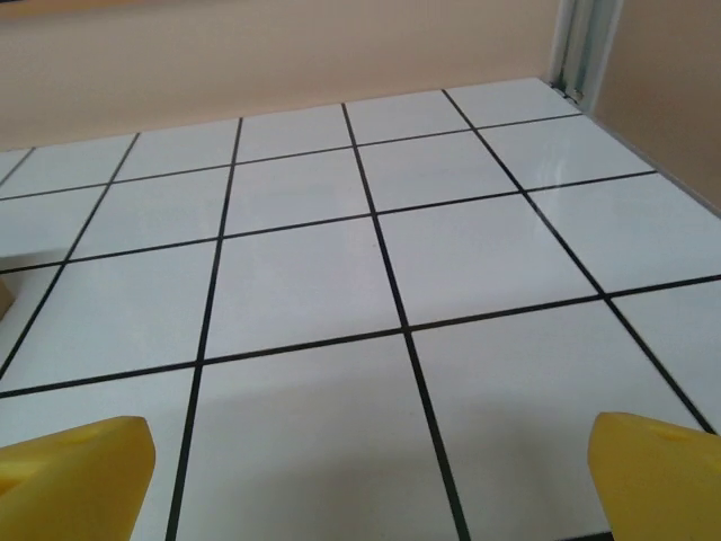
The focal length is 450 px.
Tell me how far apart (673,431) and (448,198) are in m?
0.229

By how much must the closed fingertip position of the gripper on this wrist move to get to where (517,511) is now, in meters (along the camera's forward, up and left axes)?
(0.057, -0.046, -0.052)

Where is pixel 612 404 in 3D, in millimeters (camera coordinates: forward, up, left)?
(176, -51, -101)

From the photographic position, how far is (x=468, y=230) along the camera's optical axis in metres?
0.267

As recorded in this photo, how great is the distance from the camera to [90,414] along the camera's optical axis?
0.195 meters

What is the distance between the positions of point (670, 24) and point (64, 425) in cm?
48.8

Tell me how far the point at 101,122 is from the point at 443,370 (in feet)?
1.427

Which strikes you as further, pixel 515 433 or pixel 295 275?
pixel 295 275

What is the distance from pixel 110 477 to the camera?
8.0 centimetres

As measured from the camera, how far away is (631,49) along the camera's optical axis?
398 millimetres

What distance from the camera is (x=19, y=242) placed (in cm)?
30.3

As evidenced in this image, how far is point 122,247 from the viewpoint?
0.287m

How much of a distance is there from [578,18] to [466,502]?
1.537ft

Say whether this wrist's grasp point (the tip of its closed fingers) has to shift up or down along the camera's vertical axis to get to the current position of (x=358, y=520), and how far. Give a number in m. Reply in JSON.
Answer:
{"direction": "down", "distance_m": 0.050}

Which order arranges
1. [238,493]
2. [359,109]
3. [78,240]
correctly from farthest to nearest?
[359,109] → [78,240] → [238,493]

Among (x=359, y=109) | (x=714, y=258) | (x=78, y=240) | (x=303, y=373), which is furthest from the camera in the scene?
(x=359, y=109)

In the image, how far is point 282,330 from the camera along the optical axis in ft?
0.725

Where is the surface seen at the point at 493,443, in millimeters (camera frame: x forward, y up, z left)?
(169, -64, -51)

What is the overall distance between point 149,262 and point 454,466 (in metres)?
0.213

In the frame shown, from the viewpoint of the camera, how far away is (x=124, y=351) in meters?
0.220

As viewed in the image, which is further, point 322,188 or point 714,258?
point 322,188

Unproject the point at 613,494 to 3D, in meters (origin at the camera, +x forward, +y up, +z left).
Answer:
(0.085, -0.042, -0.049)

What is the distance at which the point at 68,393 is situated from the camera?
203mm

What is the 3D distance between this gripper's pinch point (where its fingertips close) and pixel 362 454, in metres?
0.084

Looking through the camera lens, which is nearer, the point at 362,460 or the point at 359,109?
the point at 362,460

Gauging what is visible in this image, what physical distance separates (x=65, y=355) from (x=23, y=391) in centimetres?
2.3

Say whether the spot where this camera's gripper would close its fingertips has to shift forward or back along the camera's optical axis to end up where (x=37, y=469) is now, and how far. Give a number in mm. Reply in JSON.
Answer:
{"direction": "back", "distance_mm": 24}
